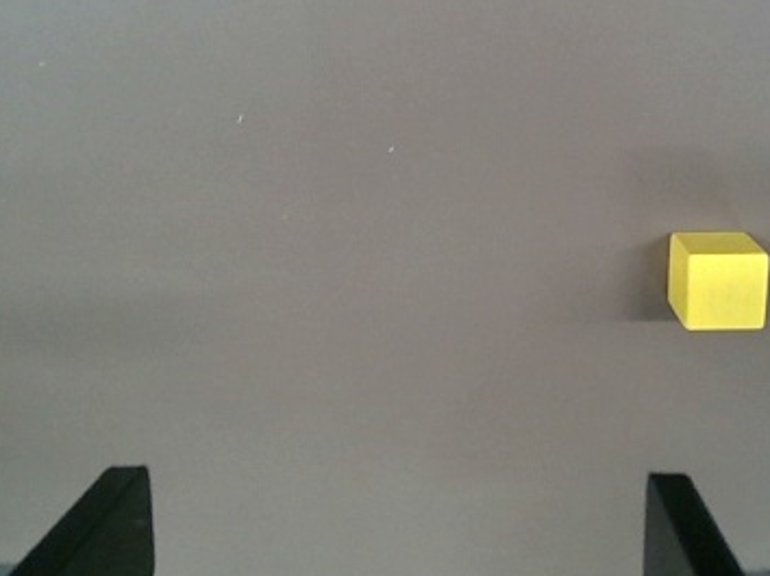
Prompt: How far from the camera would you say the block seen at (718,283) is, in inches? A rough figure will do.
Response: 20

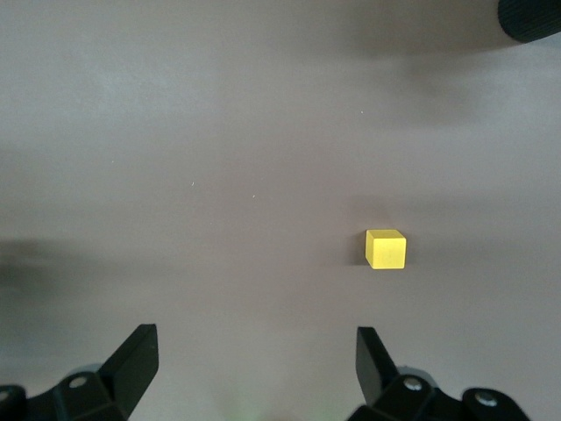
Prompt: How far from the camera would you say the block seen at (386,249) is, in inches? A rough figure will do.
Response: 20

